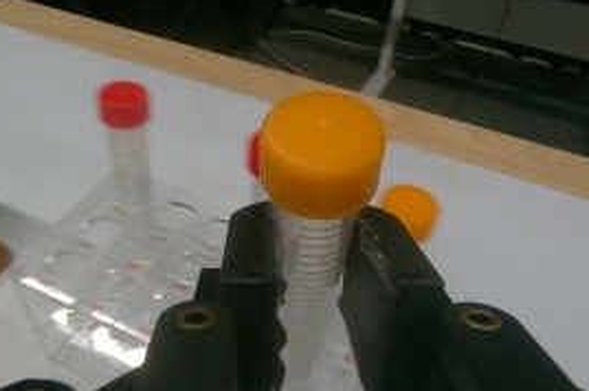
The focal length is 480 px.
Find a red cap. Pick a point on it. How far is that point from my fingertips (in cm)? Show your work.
Where the fingertips would meet: at (300, 247), depth ≈ 11.2 cm
Red cap: at (121, 95), depth ≈ 19.1 cm
Forward = object depth − fingertip depth = 19.1 − 11.2 = 7.9 cm
Right of the fingertips ≈ -6.5 cm
Down from the fingertips ≈ -5.6 cm
Straight-line distance = √(forward² + right² + down²) = √(7.9² + (-6.5)² + (-5.6)²) = 11.7 cm
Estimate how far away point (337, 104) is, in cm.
6.8
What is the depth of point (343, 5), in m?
2.096
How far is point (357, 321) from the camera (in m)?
0.089
